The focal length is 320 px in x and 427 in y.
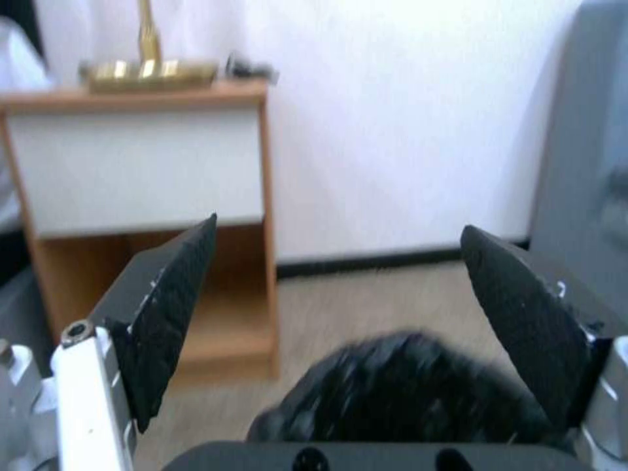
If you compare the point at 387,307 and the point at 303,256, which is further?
the point at 303,256

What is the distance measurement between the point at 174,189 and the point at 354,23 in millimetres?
559

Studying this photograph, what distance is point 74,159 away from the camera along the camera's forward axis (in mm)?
486

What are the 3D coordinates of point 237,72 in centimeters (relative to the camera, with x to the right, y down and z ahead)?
(-18.4, -29.2, 76.7)

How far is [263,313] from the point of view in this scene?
0.715m

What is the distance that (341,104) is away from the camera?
0.858m

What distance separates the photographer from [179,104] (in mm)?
483

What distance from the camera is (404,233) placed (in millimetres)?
988

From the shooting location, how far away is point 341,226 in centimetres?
95.3

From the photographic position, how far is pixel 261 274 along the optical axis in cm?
83.6

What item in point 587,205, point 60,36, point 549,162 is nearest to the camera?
point 60,36

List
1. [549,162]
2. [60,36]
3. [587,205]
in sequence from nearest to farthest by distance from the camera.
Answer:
[60,36] → [587,205] → [549,162]

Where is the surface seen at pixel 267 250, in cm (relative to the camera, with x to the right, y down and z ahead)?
(-8.4, 2.2, 58.5)

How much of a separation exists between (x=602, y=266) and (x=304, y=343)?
746 millimetres

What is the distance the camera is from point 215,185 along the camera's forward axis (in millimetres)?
530

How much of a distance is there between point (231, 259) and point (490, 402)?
0.701 m

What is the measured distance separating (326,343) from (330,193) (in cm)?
32.5

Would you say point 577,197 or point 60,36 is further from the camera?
point 577,197

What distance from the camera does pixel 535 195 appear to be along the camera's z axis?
39.83 inches

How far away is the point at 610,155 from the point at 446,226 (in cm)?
40.3

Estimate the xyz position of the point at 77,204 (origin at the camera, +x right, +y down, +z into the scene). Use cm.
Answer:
(-37.7, -3.6, 50.6)

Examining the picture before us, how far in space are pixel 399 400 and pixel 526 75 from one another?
90.5 cm

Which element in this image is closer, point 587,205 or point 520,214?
point 587,205
